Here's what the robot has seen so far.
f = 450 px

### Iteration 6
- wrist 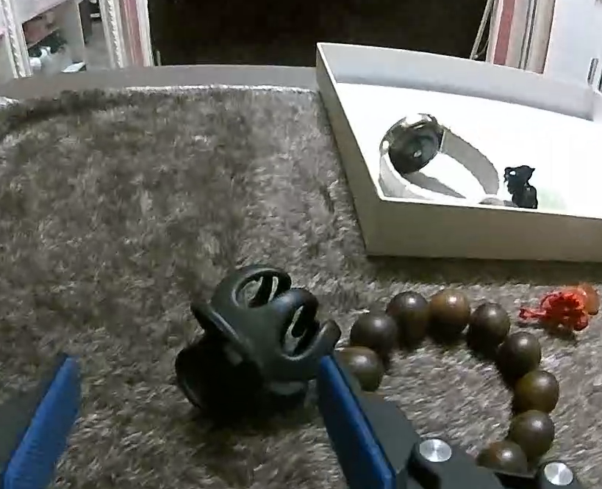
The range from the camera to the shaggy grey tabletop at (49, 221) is 8.6 inches.
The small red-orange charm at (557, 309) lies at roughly 7.6 inches from the camera.
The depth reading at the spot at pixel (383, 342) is 6.7 inches.
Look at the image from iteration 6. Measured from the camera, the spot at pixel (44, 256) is 7.8 inches away.

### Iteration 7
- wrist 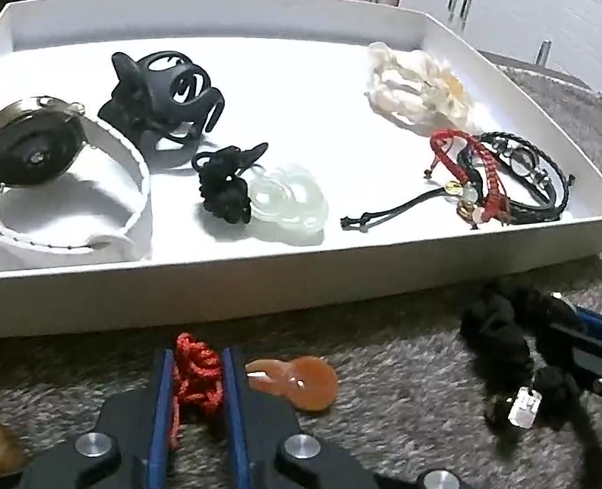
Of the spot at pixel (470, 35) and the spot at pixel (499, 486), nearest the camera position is the spot at pixel (499, 486).
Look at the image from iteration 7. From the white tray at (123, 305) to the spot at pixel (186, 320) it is 0.9 inches.
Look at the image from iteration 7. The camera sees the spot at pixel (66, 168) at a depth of 6.4 inches.
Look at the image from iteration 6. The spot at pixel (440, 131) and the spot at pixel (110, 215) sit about 7.8 inches from each other.
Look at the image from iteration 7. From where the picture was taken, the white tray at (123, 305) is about 4.9 inches away.
